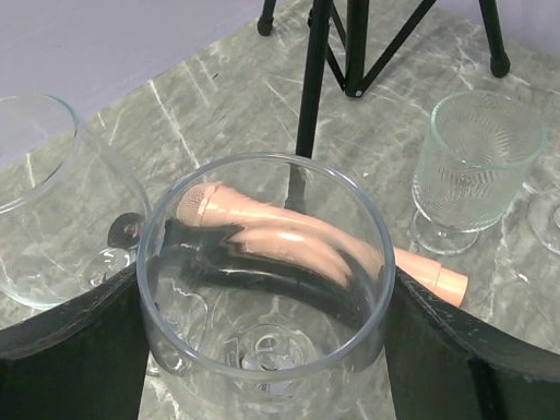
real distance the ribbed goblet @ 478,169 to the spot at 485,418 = 8.3 inches.
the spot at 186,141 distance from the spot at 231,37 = 6.9 inches.
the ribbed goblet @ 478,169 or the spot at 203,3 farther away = The spot at 203,3.
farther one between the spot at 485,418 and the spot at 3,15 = The spot at 3,15.
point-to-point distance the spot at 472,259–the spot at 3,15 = 17.4 inches.
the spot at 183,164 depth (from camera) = 16.4 inches.
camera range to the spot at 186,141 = 17.0 inches.
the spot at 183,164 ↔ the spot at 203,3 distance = 8.2 inches.
